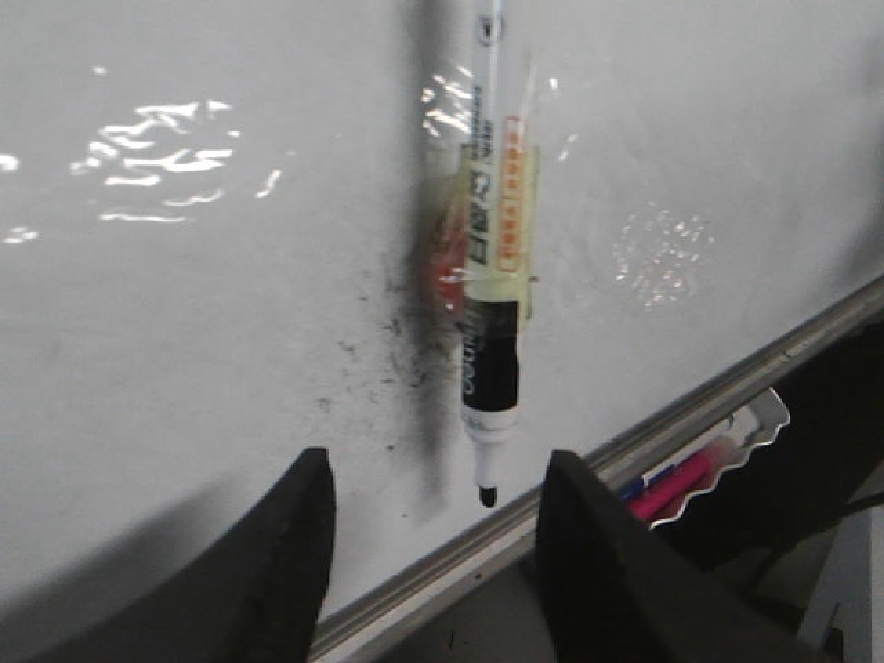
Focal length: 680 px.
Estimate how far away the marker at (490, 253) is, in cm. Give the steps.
Real size ≈ 1.4 cm
Opposite edges: (468, 253), (528, 255)
Apparent size = √((528 - 468)² + (255 - 253)²) = 60 px
Depth = focal length · real size / apparent size = 680 · 1.4 / 60 = 15.9 cm
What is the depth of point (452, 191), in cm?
16.4
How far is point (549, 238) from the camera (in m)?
0.20
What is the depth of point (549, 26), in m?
0.18
